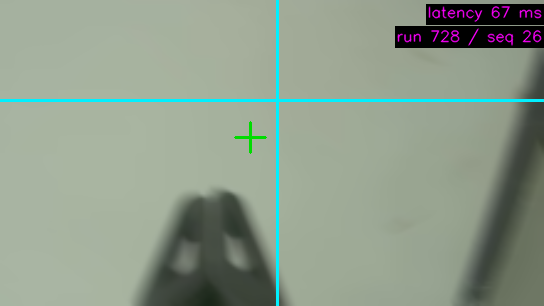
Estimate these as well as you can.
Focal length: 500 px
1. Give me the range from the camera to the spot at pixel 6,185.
55.1 cm
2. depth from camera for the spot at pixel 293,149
62.9 cm
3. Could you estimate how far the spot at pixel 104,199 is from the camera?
60.0 cm
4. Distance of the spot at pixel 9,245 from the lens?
59.7 cm
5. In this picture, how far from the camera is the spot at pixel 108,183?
59.0 cm
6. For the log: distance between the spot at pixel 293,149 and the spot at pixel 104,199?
24.3 cm
